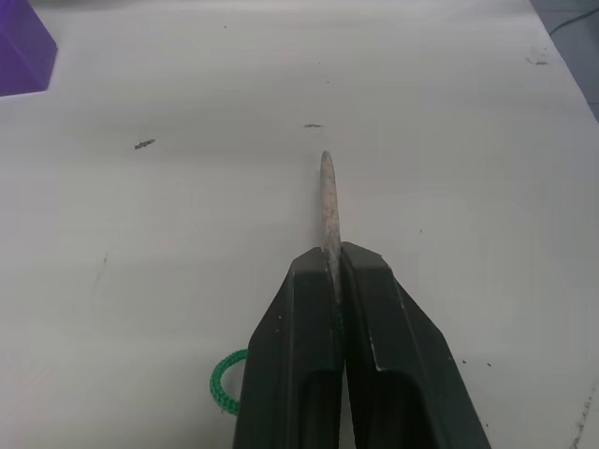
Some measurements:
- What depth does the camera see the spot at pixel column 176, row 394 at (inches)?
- About 3.5 in.
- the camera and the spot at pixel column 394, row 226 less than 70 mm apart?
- no
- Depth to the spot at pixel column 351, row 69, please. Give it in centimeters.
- The depth is 15.2 cm.
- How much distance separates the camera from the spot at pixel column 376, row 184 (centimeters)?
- The depth is 12.0 cm.
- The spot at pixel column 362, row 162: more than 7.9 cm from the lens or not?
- yes
